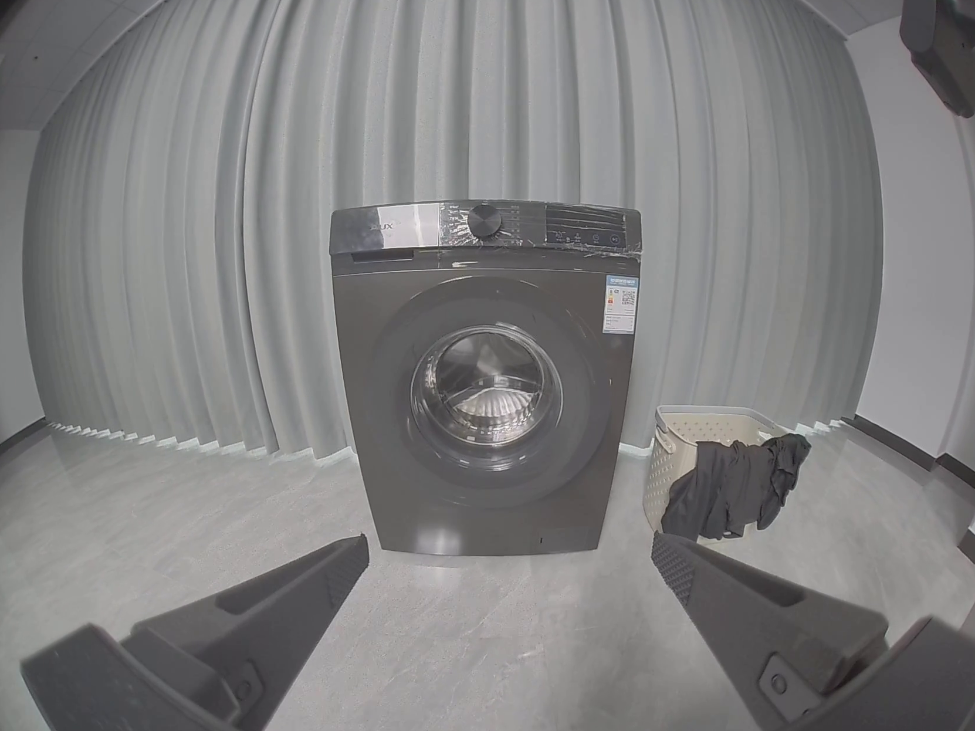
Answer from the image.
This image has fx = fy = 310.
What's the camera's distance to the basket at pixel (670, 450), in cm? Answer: Its depth is about 73.2 cm.
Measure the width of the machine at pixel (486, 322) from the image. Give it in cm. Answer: Somewhere near 58.2 cm.
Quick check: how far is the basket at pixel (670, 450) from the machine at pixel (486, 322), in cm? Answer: I get 58.0 cm.
